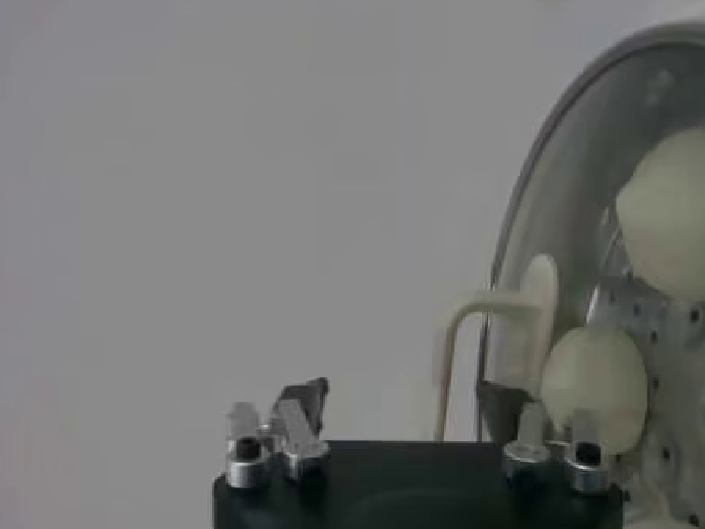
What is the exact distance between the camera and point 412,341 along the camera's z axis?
54.7cm

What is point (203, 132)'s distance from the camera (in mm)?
514

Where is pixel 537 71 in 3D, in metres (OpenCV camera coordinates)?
(0.188, -0.196, 0.512)

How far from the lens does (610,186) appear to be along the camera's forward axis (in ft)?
0.910

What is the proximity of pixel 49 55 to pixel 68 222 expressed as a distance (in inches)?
6.20

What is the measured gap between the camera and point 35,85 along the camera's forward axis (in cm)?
50.7

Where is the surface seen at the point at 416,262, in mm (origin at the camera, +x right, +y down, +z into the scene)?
(68, -2, 536)

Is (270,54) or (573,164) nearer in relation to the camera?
(573,164)

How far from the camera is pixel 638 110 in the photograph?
232mm

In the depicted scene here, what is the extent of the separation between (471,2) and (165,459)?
0.566 meters

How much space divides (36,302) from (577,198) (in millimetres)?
510

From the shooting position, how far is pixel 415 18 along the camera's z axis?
50.7cm

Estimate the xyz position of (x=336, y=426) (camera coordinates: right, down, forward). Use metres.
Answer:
(-0.016, 0.173, 0.556)

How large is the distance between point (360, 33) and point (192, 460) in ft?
1.548

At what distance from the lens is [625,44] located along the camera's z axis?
0.653ft

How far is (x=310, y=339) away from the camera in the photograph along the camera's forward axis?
54.0 centimetres

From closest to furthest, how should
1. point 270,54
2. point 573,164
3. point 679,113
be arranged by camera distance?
1. point 679,113
2. point 573,164
3. point 270,54

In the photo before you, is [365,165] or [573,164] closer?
[573,164]

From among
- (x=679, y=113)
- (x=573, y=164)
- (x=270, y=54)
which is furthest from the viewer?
(x=270, y=54)

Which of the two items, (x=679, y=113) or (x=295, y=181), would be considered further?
(x=295, y=181)

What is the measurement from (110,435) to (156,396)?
65 millimetres

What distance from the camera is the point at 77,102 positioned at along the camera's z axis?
1.673ft

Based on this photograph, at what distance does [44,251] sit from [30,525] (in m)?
0.289
